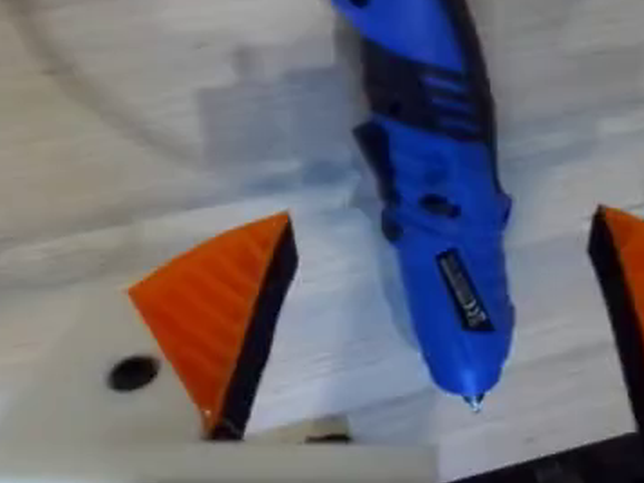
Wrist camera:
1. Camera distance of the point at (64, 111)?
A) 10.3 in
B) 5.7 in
A
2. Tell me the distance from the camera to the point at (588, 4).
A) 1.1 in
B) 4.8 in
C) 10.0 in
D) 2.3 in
C
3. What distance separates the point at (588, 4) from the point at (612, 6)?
0.4 in
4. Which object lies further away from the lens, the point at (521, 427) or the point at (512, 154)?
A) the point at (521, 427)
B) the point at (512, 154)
A
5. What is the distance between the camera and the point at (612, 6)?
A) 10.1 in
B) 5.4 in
A
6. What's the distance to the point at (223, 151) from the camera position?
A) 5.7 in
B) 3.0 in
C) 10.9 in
C
